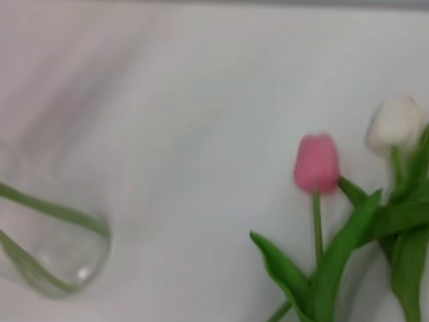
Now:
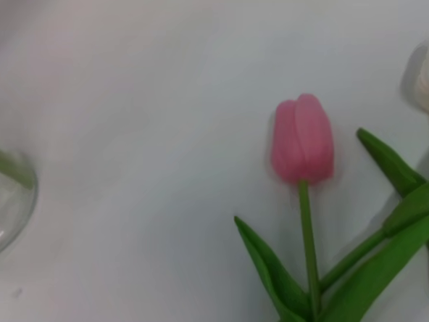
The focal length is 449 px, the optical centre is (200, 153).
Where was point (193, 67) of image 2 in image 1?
[212, 139]
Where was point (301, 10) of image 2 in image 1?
[289, 88]
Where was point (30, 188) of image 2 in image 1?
[106, 236]
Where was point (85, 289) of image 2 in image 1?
[146, 305]
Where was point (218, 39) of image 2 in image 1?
[229, 116]
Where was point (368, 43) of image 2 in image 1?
[340, 107]
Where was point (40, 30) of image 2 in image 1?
[105, 124]
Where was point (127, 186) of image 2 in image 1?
[171, 230]
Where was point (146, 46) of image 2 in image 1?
[178, 127]
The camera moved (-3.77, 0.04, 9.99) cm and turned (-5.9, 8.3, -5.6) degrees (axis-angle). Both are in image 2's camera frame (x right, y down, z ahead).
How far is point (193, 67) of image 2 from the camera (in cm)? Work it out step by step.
Match in image 1: (212, 139)
Lens distortion: small
Without the rotation = (212, 139) rotated by (5.9, -8.3, 5.6) degrees = (150, 90)
Disparity in x = 150 - 193 = -43 px
Pixels from centre = 150 - 200 = -50 px
Depth = (focal length × move right - pixels from centre × move ahead) / disparity = (449 × (-3.77) - (-50) × 9.99) / (-43) = (-1692.73 - (-499.5)) / (-43) = -1193.23 / (-43) = 27.7 cm
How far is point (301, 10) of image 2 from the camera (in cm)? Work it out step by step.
Match in image 1: (289, 88)
Lens distortion: small
Without the rotation = (289, 88) rotated by (5.9, -8.3, 5.6) degrees = (232, 48)
Disparity in x = 232 - 301 = -69 px
Pixels from centre = 232 - 200 = 32 px
Depth = (focal length × move right - pixels from centre × move ahead) / disparity = (449 × (-3.77) - 32 × 9.99) / (-69) = (-1692.73 - 319.68) / (-69) = -2012.41 / (-69) = 29.2 cm
